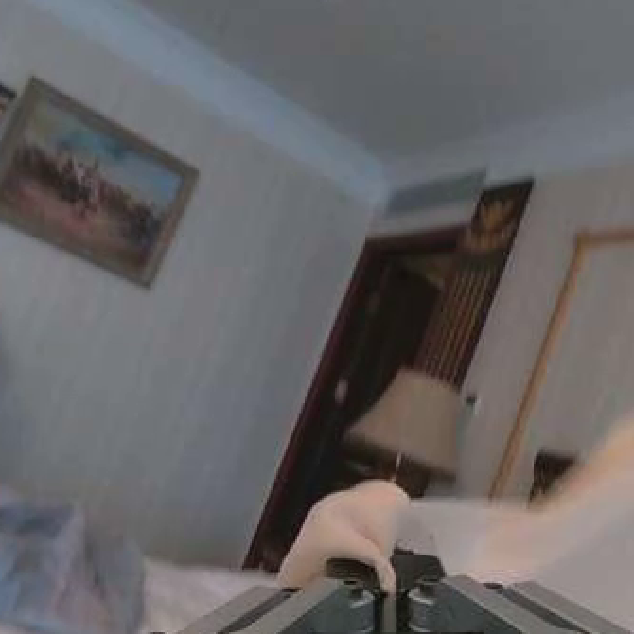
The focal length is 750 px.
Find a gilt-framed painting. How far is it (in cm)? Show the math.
Location: (76, 180)
Opposite edges: (2, 143), (178, 222)
Apparent size = sqrt((178 - 2)**2 + (222 - 143)**2) = 193 px
True size ~ 79.9 cm
Distance from the camera = focal length * true size / apparent size = 750 * 79.9 / 193 = 310.5 cm
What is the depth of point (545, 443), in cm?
244.7
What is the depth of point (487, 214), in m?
3.123
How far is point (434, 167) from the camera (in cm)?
362.1
